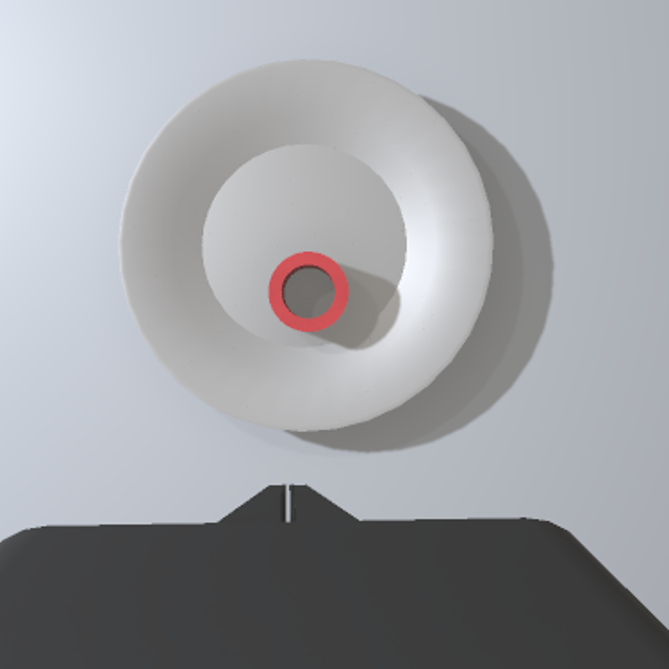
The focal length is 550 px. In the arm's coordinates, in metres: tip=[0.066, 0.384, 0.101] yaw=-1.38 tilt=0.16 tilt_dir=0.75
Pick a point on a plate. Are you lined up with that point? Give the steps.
Plate: pixel (288, 195)
Spot straight below the gripper: (310, 408)
Offset right in the image ≈ -0.013 m
Offset up in the image ≈ 0.132 m
Image right, in the arm's axes = (cos(yaw), sin(yaw)) = (cos(-1.38), sin(-1.38)) = (0.190, -0.982)
Image up, in the arm's axes = (-sin(yaw), cos(yaw)) = (0.982, 0.190)
Move = offset right × image right + offset up × image up = -0.013 × (0.190, -0.982) + 0.132 × (0.982, 0.190) = (0.127, 0.038) m
Target = tip + move = (0.066, 0.384) + (0.127, 0.038) = (0.193, 0.422) m
Distance to move = √(0.127² + 0.038²) = 0.133 m
Lined up (within 0.02 m)? 0.133 ≥ 0.02, so no
